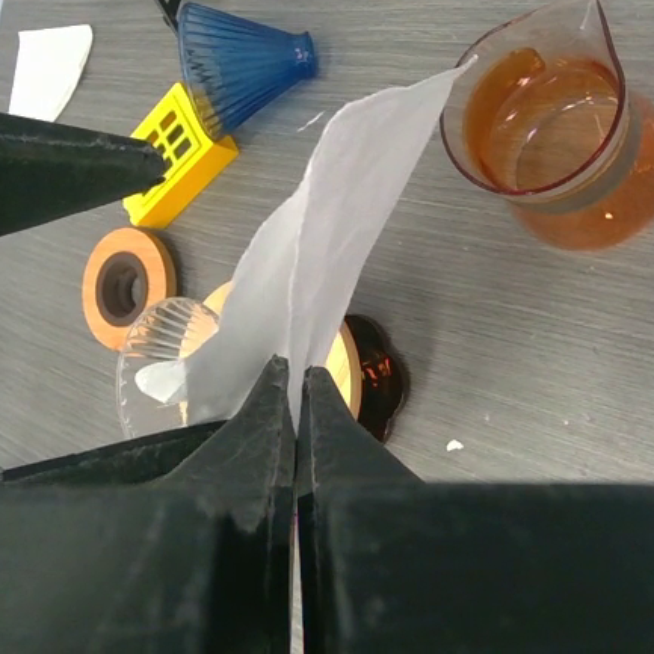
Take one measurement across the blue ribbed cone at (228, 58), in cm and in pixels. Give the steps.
True size ≈ 7.9 cm
Opposite edges: (182, 78), (290, 34)
Apparent size = sqrt((290 - 182)^2 + (78 - 34)^2) = 117 px
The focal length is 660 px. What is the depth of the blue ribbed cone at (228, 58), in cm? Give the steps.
Distance from the camera = focal length * true size / apparent size = 660 * 7.9 / 117 = 44.6 cm
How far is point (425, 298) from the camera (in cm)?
41.2
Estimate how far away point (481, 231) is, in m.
0.395
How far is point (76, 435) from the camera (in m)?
0.589
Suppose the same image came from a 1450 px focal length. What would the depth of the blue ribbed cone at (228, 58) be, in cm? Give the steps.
Distance from the camera = focal length * true size / apparent size = 1450 * 7.9 / 117 = 97.9 cm
